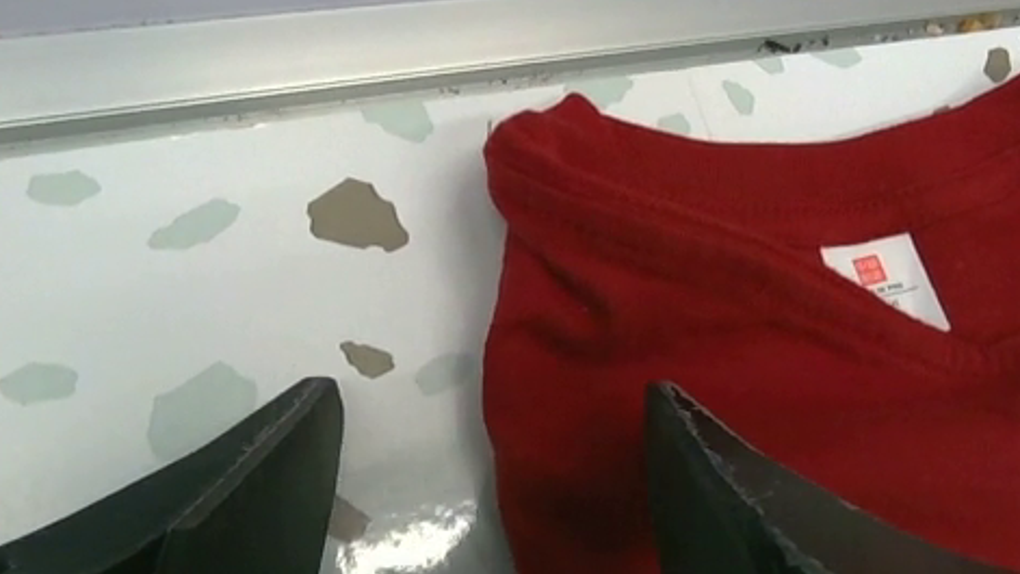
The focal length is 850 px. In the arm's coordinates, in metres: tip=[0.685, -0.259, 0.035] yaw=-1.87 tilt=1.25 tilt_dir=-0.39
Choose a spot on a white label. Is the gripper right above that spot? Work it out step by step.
White label: pixel (884, 265)
Spot straight below the gripper: (479, 409)
Gap right in the image ≈ 0.097 m
Gap up in the image ≈ 0.041 m
Image right, in the arm's axes = (cos(yaw), sin(yaw)) = (cos(-1.87), sin(-1.87)) = (-0.295, -0.956)
Image up, in the arm's axes = (-sin(yaw), cos(yaw)) = (0.956, -0.295)
Move = gap right × image right + gap up × image up = 0.097 × (-0.295, -0.956) + 0.041 × (0.956, -0.295) = (0.011, -0.105) m
New position = tip + move = (0.685, -0.259) + (0.011, -0.105) = (0.696, -0.364) m
Distance to move = √(0.011² + (-0.105)²) = 0.106 m
Lined up (within 0.02 m)? 0.106 ≥ 0.02, so no
